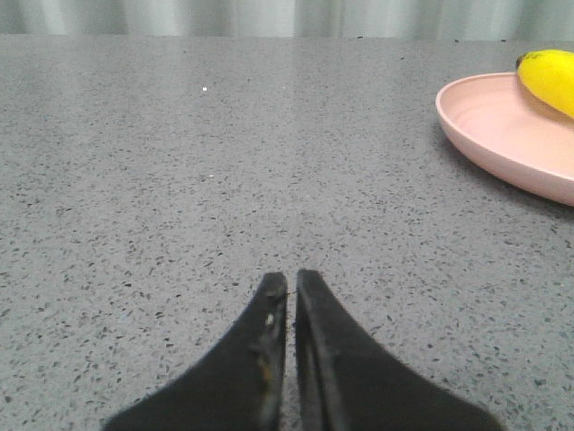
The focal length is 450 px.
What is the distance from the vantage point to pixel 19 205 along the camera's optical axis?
249 millimetres

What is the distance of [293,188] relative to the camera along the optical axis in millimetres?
270

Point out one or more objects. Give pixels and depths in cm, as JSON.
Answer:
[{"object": "table", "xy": [179, 178], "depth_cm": 27.7}]

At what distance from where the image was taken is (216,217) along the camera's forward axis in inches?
9.59

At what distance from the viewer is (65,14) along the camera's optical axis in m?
0.576

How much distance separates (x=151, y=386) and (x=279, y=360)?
0.099m

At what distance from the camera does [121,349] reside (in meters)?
0.171

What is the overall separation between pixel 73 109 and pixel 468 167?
30.4 cm

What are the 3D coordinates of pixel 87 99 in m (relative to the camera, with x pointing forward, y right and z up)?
(0.387, -0.170, 0.099)

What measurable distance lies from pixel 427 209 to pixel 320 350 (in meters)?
0.194

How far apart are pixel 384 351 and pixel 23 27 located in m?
0.691

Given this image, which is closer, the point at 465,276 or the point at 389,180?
the point at 465,276

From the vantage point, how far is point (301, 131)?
34.0 cm

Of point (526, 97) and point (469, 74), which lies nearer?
point (526, 97)

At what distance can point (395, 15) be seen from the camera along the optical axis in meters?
0.594

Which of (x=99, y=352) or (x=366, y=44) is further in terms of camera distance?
(x=366, y=44)

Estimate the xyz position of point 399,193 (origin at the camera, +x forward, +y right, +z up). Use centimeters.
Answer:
(26.8, 6.6, 1.3)

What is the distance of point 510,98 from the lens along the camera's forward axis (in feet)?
1.210
